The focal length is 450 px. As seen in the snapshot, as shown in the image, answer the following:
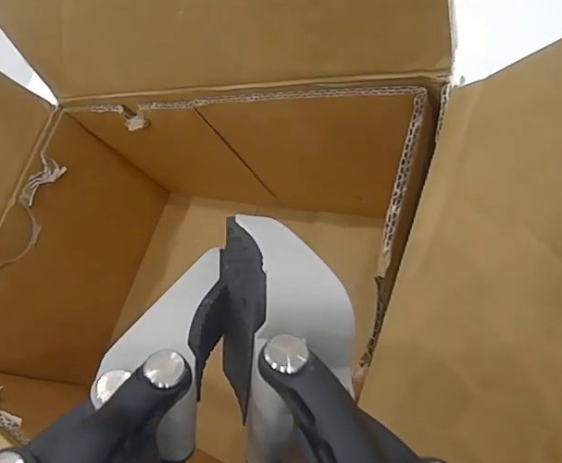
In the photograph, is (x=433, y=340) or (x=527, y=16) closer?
(x=433, y=340)

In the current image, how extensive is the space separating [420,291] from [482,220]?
3.3cm

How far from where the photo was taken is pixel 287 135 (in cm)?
28.2

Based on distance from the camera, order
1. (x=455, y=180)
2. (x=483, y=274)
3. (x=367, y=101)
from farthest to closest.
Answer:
(x=367, y=101) > (x=455, y=180) > (x=483, y=274)

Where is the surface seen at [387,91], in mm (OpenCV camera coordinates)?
(47, -64, 214)

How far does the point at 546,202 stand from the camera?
0.136 metres

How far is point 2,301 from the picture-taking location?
328 millimetres

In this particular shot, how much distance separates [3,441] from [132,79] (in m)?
0.238

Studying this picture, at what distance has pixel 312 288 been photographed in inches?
3.99

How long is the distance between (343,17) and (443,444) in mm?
169

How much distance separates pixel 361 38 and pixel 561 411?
159mm

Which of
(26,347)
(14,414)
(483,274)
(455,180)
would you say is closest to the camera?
(483,274)

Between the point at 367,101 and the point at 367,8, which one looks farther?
the point at 367,101

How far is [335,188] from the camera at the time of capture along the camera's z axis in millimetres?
334

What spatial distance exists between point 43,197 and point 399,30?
0.298 metres

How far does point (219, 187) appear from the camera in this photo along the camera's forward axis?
15.94 inches

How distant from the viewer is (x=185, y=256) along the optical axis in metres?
0.431

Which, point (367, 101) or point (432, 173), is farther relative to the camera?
point (367, 101)

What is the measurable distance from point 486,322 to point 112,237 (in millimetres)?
356

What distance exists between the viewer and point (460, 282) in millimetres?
153

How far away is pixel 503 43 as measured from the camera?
0.384m

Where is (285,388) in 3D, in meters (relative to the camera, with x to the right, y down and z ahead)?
(0.000, 0.030, 0.083)

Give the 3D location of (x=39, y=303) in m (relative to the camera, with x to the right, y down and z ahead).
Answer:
(-0.208, 0.062, 0.354)
